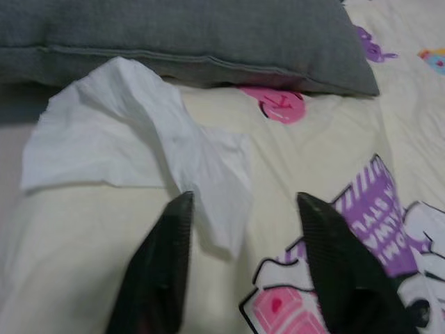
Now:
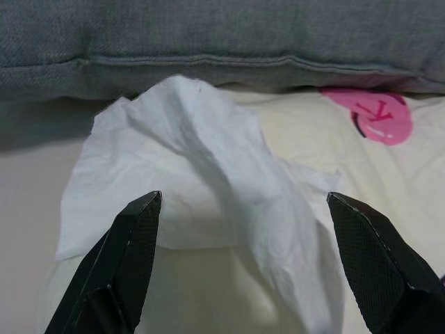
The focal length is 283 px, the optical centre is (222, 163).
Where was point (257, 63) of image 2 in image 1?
[183, 59]
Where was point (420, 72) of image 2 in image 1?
[307, 74]
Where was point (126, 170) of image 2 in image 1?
[78, 133]
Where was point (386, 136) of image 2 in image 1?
[284, 117]
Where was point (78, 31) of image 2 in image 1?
[41, 24]
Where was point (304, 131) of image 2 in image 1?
[221, 112]
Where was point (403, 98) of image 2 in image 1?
[301, 95]
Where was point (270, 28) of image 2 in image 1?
[192, 34]
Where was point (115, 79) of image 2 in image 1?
[70, 66]
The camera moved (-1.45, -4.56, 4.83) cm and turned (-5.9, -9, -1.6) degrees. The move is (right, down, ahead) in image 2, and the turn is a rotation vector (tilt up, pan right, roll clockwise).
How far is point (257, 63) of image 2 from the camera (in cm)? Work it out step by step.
In image 1: (183, 59)
Lens distortion: small
Without the rotation = (183, 59) rotated by (5.9, 9, 1.6) degrees = (230, 25)
Shift in y = 25 - 63 = -38 px
Pixels from centre = 25 - 163 = -138 px
Depth = (focal length × move down - pixels from centre × move ahead) / shift = (283 × (-4.56) - (-138) × 4.83) / (-38) = (-1290.48 - (-666.54)) / (-38) = -623.94 / (-38) = 16.4 cm
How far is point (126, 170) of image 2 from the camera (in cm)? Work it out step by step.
In image 1: (78, 133)
Lens distortion: small
Without the rotation = (78, 133) rotated by (5.9, 9, 1.6) degrees = (130, 103)
Shift in y = 103 - 170 = -67 px
Pixels from centre = 103 - 163 = -60 px
Depth = (focal length × move down - pixels from centre × move ahead) / shift = (283 × (-4.56) - (-60) × 4.83) / (-67) = (-1290.48 - (-289.8)) / (-67) = -1000.68 / (-67) = 14.9 cm
